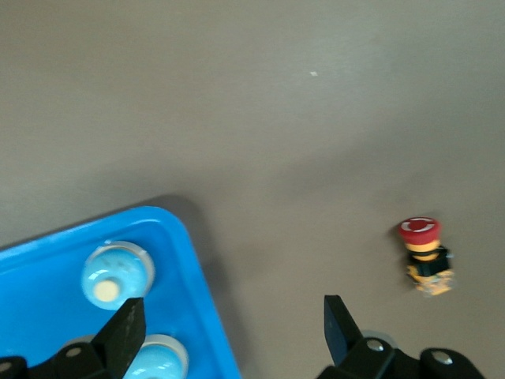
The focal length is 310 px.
Need to align with the red-capped button: what's my horizontal and vertical correction? (Unit: millimetres) Tell me briefly.
=> About 177 mm to the right and 3 mm up.
How far left or right should I steer the arm to line up with the bright-blue tray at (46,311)? (Unit: millimetres) Tell me briefly.
=> Probably 201 mm to the left.
In the end effector frame, what up/down move lines me up with the bright-blue tray? (Unit: millimetres) Tell me briefly.
=> Around 81 mm down, I think.
Along the gripper's forward direction, how far do the fingertips have left to the bright-blue tray? (Unit: millimetres) Tell me briefly.
=> 140 mm.
